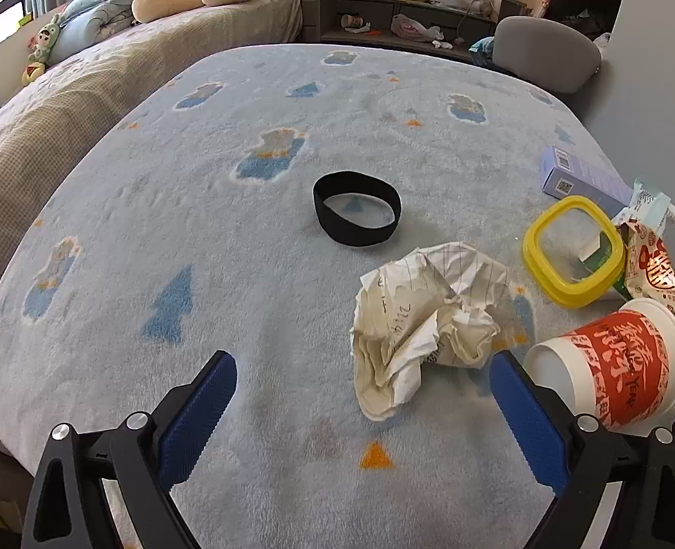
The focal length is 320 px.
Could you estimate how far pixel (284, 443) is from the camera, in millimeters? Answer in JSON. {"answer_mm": 132}
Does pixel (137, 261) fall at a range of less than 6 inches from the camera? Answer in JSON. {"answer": false}
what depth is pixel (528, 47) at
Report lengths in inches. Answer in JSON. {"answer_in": 23.2}
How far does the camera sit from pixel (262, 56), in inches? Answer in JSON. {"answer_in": 17.2}
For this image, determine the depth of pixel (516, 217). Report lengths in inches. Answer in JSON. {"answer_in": 8.6}
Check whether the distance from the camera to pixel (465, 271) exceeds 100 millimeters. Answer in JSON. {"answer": true}
